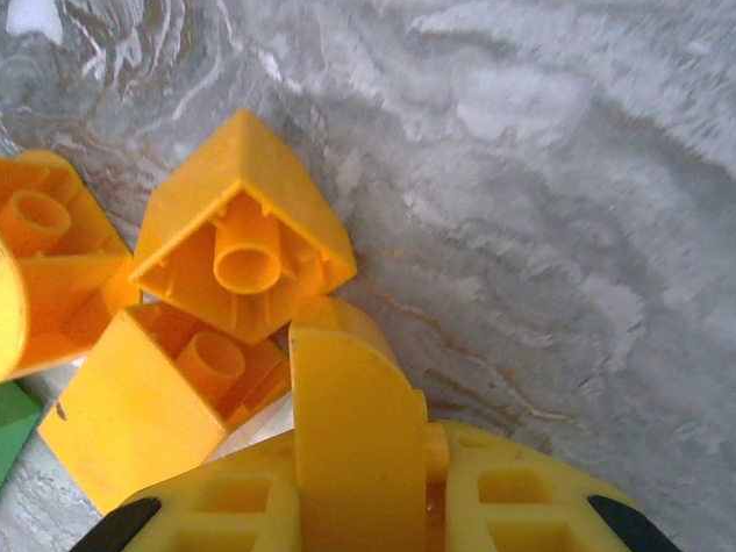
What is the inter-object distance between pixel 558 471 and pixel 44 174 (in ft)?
0.449

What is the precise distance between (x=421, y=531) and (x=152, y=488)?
41mm

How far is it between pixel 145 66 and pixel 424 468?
0.116 meters

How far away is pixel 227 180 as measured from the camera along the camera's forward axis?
0.078 m

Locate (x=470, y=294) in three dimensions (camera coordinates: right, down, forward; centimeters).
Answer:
(2.1, 0.4, 9.5)

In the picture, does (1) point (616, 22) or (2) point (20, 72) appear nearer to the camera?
(1) point (616, 22)

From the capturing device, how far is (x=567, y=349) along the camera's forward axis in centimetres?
9.0

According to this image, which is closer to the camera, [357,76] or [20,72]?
[357,76]

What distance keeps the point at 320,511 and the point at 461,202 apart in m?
0.063

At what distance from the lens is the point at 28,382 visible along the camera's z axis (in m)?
0.139

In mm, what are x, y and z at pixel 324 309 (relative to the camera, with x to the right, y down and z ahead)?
(-8, 6, 81)

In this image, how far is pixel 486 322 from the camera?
9.5 cm

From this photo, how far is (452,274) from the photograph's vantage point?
0.315 ft

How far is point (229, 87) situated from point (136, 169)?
0.035m

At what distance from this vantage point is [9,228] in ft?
0.333

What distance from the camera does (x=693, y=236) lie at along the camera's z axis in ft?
0.268

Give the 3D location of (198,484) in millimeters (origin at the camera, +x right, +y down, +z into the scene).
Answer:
(-25, 31, 67)

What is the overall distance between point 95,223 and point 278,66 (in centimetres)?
6.5

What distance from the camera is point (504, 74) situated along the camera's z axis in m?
0.089

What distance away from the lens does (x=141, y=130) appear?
0.386 ft

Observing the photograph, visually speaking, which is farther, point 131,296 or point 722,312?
point 131,296
